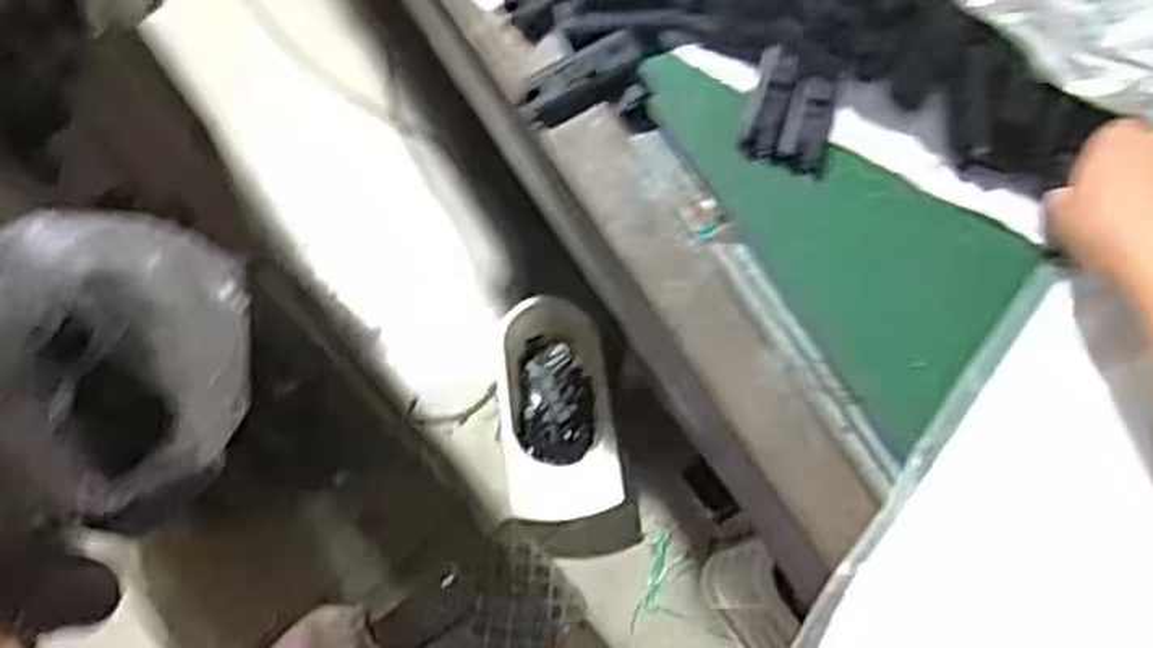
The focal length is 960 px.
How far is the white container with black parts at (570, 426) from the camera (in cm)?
133.8
